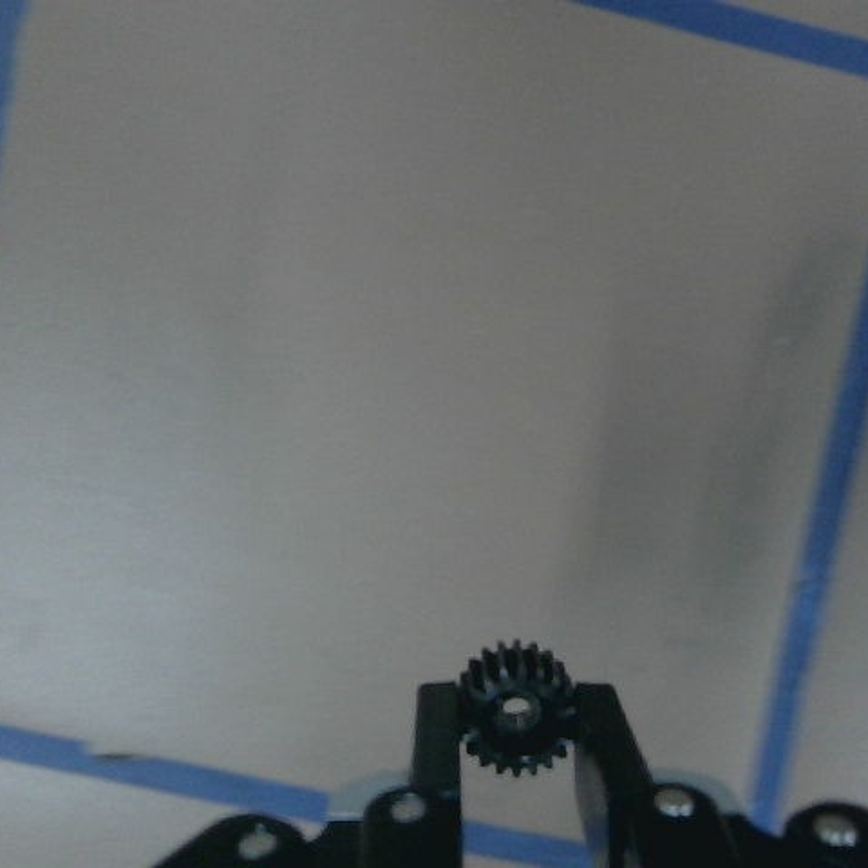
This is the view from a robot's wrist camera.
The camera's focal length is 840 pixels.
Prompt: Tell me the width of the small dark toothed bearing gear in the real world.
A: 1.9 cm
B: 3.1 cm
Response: A

